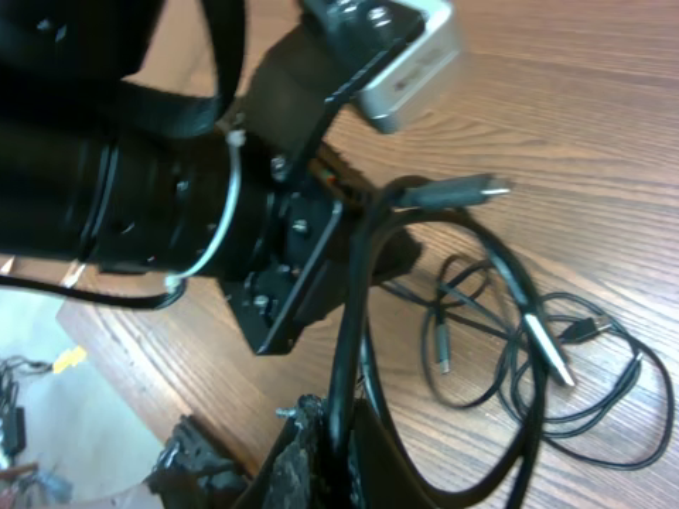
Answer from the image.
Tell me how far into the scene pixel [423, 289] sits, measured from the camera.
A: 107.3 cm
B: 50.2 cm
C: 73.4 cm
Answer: B
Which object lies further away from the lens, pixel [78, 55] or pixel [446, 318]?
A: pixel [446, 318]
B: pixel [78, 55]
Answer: A
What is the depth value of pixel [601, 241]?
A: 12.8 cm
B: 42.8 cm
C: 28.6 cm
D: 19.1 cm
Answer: B
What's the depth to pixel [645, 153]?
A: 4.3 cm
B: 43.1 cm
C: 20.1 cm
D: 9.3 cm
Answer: B
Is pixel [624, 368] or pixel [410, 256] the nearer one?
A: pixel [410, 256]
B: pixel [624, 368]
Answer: A
